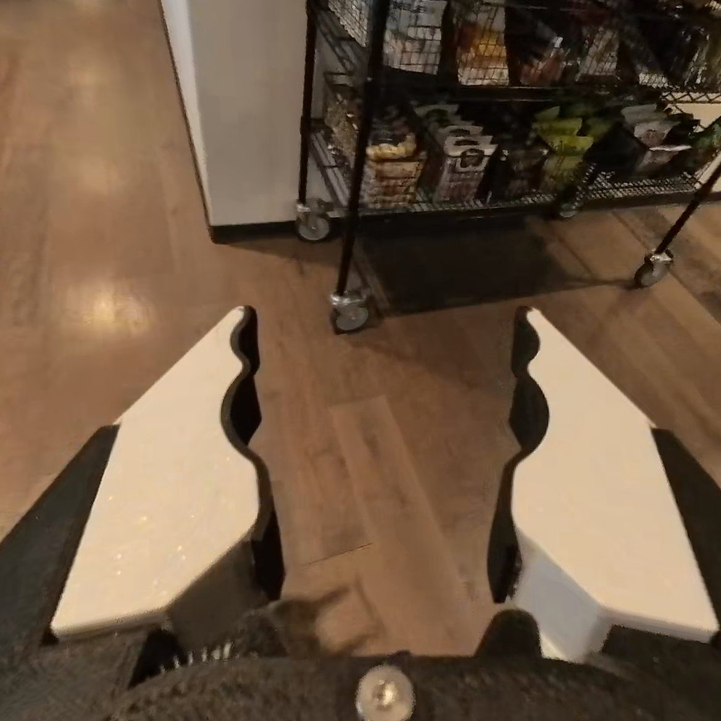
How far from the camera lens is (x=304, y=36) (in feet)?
4.137

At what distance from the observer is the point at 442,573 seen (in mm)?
1116

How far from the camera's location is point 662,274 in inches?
71.24

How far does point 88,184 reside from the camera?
69.67 inches

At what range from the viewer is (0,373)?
4.200ft

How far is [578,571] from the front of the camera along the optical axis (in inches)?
2.55

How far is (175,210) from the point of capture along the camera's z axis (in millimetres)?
1752

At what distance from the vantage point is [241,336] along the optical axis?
11.7 cm
